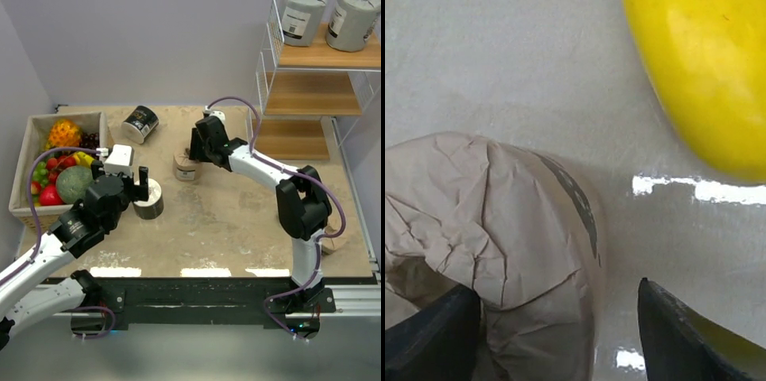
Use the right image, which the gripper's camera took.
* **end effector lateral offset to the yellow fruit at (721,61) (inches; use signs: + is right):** 2.4
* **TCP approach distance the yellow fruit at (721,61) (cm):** 7.6
